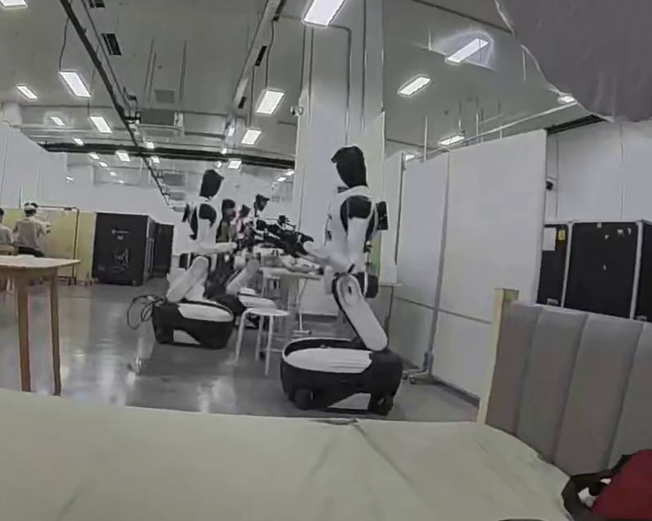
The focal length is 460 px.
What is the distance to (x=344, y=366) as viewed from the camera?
2497mm

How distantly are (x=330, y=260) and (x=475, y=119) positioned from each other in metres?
8.093

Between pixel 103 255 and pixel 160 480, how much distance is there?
24.556 feet

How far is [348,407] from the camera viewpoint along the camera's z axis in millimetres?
2541

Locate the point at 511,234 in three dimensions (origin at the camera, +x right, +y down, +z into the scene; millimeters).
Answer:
(1184, -177, 2827)

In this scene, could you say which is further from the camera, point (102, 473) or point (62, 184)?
point (62, 184)

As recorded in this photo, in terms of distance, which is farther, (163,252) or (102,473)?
(163,252)

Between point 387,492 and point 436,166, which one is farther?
point 436,166

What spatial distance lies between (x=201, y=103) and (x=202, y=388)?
7064 millimetres

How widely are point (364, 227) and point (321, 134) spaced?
387.1 centimetres

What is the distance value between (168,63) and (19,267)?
7.718 meters

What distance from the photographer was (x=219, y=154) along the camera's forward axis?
26.623ft

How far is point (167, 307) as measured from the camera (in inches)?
143.36

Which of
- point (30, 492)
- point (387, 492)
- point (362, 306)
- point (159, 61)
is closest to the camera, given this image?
point (30, 492)

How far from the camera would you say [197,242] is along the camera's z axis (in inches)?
148.07

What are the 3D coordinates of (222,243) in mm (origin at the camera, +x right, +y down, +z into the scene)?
(-856, -148, 3776)

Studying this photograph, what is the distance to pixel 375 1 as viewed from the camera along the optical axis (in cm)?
612.6

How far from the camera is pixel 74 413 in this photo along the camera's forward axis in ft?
2.932

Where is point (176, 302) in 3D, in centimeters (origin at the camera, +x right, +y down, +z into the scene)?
(-126.3, 35.3, 374.7)

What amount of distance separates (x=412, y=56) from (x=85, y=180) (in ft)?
20.202

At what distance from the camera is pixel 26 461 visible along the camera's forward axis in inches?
24.40

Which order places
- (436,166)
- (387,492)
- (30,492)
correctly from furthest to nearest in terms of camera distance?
1. (436,166)
2. (387,492)
3. (30,492)

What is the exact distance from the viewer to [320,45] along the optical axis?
6.057 meters
